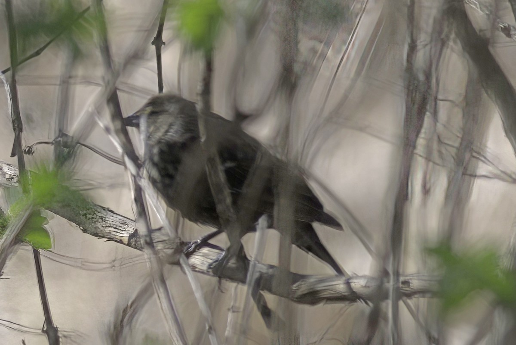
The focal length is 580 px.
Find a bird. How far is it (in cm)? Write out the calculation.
Location: (237, 166)
Edges: (130, 116), (343, 270)
Size in the image = √((343 - 130)² + (270 - 116)²) = 263 px
Real size ≈ 17.5 cm
Distance from the camera = focal length × real size / size in the image = 580 × 17.5 / 263 = 38.6 cm
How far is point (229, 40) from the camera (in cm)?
37.2
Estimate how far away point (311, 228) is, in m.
0.36
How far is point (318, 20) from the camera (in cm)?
35.1
